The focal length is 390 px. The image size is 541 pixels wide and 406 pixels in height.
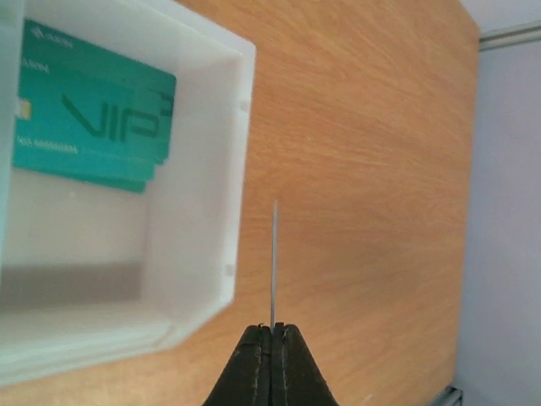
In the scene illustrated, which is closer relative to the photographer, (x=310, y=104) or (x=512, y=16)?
(x=310, y=104)

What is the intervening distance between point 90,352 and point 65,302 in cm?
4.2

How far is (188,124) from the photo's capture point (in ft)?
0.76

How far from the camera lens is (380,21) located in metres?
0.47

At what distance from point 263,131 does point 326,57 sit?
0.12 m

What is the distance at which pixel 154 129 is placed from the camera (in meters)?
0.23

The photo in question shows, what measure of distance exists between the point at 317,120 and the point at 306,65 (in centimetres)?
5.4

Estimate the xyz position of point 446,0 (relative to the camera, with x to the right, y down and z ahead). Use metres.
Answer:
(0.283, -0.326, 0.626)

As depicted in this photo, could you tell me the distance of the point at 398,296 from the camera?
552 millimetres

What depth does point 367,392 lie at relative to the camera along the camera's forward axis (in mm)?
501

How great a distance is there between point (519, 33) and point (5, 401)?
3.062 ft

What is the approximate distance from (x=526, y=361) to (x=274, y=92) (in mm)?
727

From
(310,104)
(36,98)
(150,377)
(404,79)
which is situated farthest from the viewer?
(404,79)

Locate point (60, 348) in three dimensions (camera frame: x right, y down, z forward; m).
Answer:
(-0.097, 0.067, 0.176)

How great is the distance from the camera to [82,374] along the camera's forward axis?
22.9 centimetres

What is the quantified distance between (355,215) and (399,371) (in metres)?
0.28

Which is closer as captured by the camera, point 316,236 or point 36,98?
point 36,98

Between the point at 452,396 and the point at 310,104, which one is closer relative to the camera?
the point at 310,104

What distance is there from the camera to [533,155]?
73.1 cm

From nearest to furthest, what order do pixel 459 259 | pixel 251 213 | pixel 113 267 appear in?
pixel 113 267 → pixel 251 213 → pixel 459 259

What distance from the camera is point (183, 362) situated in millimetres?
283

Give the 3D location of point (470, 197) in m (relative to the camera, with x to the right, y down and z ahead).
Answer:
(0.402, -0.012, 0.781)

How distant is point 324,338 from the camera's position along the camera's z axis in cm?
41.7
